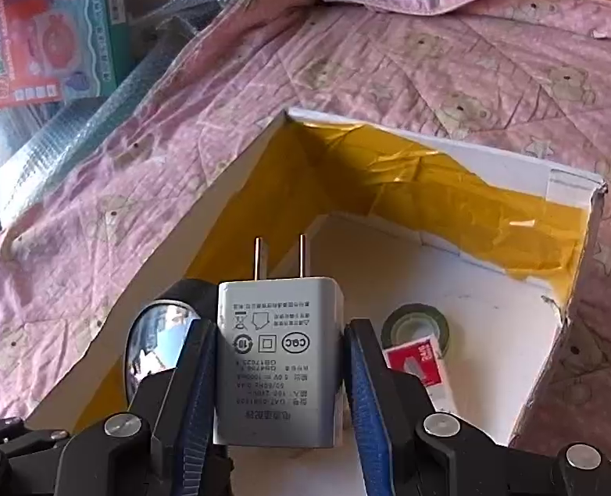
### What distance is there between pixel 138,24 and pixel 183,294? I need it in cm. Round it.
~65 cm

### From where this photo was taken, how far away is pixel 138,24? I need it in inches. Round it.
~26 in

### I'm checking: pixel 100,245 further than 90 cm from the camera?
No

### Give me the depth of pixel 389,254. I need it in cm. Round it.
~38 cm

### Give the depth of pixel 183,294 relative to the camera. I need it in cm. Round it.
~18 cm

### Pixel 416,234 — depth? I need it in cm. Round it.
~37 cm

